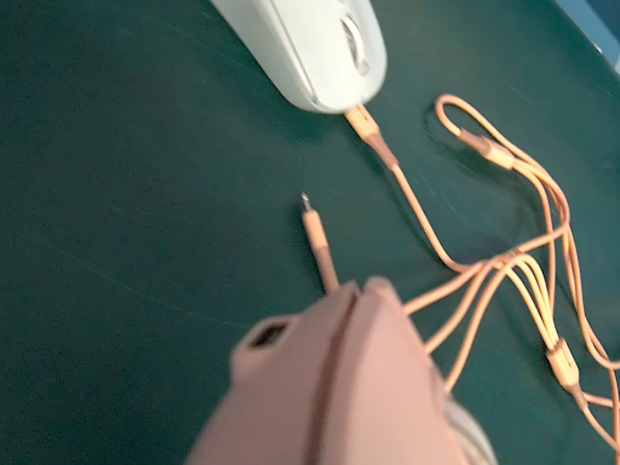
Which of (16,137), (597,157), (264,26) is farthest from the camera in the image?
(597,157)

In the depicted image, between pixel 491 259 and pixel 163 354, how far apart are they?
15.1 centimetres

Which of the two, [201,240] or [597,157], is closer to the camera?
[201,240]

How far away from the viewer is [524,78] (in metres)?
0.286

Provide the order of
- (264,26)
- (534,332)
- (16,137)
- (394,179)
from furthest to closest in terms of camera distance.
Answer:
(534,332), (394,179), (264,26), (16,137)

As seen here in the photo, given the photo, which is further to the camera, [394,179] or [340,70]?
[394,179]

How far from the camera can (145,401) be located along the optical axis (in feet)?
0.463

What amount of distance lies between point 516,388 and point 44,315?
0.651 ft

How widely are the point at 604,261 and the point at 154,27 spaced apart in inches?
11.80

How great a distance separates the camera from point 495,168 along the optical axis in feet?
0.804

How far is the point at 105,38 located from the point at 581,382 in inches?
10.98

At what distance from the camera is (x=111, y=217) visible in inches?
5.89

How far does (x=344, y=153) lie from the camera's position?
19.6 cm

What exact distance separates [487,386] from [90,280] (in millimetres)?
169

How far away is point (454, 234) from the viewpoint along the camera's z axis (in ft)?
0.706

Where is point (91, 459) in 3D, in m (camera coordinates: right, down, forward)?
(-0.057, 0.057, 0.132)

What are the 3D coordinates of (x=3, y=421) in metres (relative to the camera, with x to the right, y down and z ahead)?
(-0.074, 0.044, 0.127)

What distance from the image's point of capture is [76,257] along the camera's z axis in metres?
0.143

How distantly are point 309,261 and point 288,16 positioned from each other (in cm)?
8.5

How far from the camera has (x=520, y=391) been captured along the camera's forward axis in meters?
0.212

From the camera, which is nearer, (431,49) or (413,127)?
(413,127)

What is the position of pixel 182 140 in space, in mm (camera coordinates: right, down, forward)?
(-42, -29, 166)

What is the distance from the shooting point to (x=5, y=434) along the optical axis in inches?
4.99
